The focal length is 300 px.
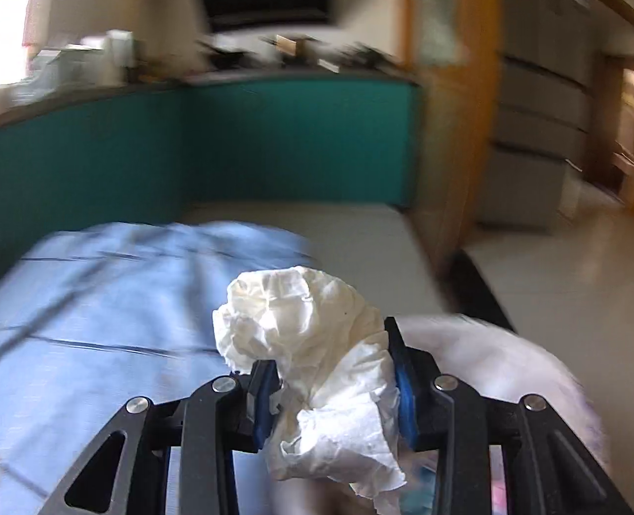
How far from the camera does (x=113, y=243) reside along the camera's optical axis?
36.8 centimetres

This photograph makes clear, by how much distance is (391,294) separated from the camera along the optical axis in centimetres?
105.6

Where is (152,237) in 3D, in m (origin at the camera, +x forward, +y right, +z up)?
(0.397, -0.241, 0.028)

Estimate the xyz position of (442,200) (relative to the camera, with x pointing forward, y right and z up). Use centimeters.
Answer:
(109.5, 48.7, 22.2)

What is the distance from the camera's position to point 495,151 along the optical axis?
1.289 metres

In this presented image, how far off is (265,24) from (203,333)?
2055 millimetres

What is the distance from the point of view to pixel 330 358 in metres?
0.102

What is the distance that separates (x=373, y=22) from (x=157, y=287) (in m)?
2.057

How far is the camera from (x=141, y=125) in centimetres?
106.8

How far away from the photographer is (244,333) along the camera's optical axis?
107 millimetres

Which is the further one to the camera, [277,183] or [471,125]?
[277,183]

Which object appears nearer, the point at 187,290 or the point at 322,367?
the point at 322,367

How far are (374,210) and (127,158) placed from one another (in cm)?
129.1

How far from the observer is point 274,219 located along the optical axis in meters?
1.560

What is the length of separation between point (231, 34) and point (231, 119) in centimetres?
78.6

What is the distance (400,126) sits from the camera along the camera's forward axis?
144.4 centimetres

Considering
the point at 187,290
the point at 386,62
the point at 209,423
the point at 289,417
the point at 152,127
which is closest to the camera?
the point at 209,423
